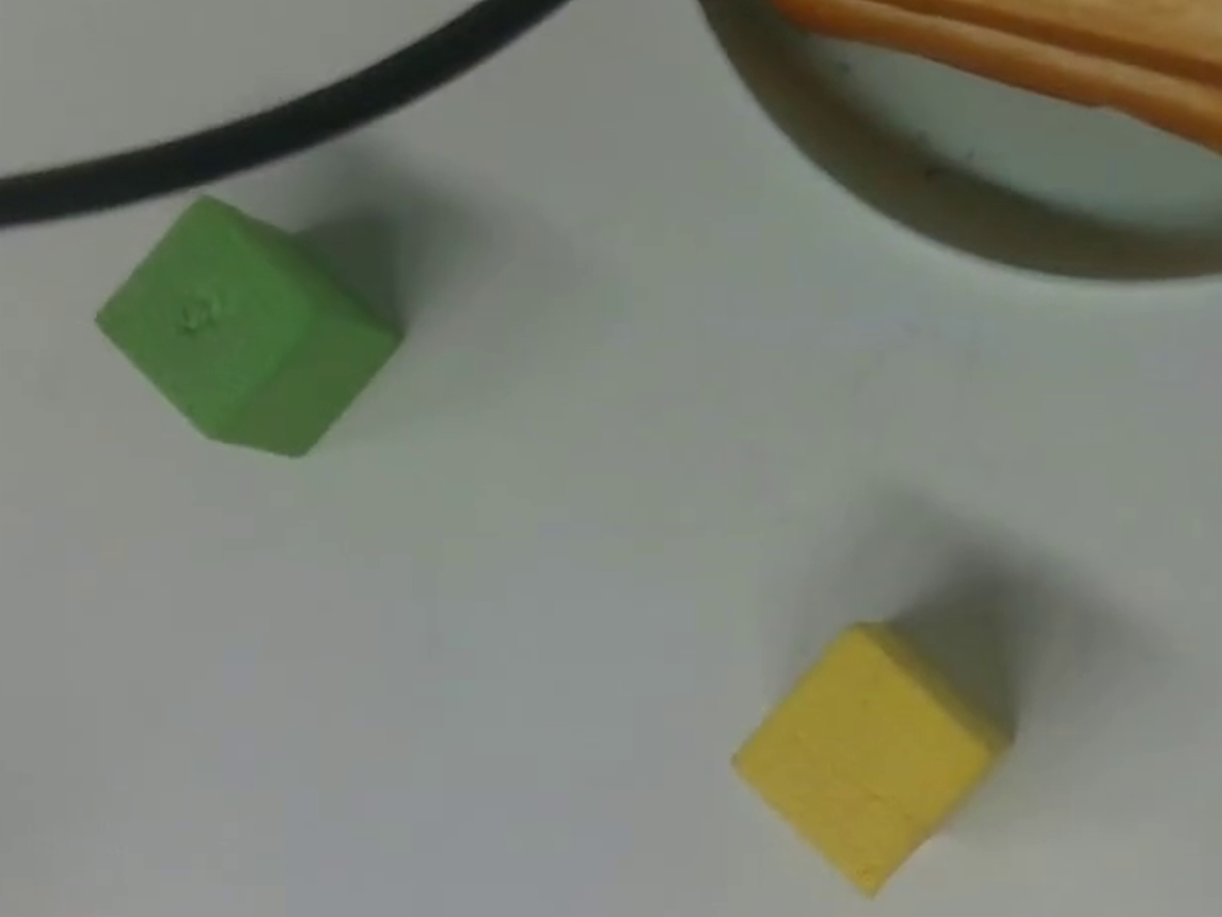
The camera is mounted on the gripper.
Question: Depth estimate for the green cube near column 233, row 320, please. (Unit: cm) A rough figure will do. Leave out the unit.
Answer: 34

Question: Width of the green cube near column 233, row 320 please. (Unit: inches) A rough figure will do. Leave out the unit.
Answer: 2

